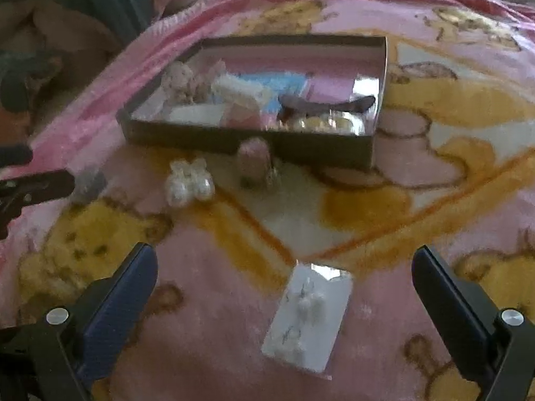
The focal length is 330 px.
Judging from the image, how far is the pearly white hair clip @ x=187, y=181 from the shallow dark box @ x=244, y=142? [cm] 6.9 centimeters
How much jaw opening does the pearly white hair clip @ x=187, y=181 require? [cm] 4.3 centimeters
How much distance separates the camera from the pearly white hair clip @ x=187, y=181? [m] 0.271 meters
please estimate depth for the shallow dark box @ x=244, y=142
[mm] 310 millimeters
